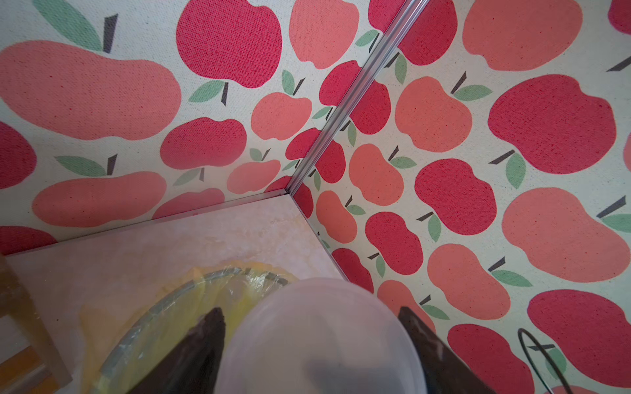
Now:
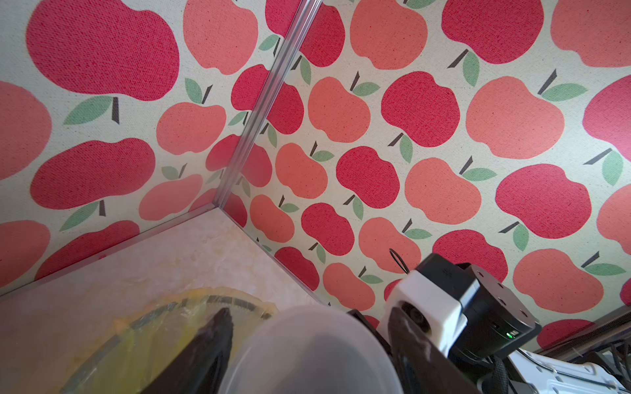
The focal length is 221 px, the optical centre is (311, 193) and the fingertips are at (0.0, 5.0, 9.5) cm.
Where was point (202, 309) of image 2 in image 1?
[260, 283]
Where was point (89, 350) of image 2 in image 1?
[173, 285]
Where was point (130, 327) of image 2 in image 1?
[203, 277]
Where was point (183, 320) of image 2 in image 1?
[244, 287]
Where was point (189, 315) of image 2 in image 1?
[249, 284]
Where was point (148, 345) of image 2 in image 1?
[213, 297]
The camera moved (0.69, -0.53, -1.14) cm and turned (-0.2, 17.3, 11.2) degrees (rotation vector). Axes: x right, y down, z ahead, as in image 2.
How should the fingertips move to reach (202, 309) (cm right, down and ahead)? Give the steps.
Match in image 1: (260, 283)
Lens distortion: small
With the camera's turn undone = (260, 283) rotated by (0.2, -17.3, -11.2) degrees = (204, 308)
Shift in x = 204 - 202 = 2 px, too small to triangulate
Depth: about 24.1 cm
Right of the camera: about -11.9 cm
Down from the camera: about 11.9 cm
Offset = (right, down, depth) - fingertips = (-11.9, 11.9, 24.1) - (0.0, 5.0, 9.5) = (-11.9, 6.9, 14.6) cm
Between the fingers? no
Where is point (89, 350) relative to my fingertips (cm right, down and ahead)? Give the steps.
Match in image 1: (173, 285)
Lens distortion: small
With the camera's turn undone = (173, 285) rotated by (0.2, -17.3, -11.2) degrees = (85, 349)
Shift in x = 85 - 89 = -4 px, too small to triangulate
Depth: about 17.8 cm
Right of the camera: about -18.0 cm
Down from the camera: about 12.0 cm
Offset = (right, down, depth) - fingertips = (-18.0, 12.0, 17.8) - (0.0, 5.0, 9.5) = (-18.0, 7.0, 8.3) cm
Between the fingers? no
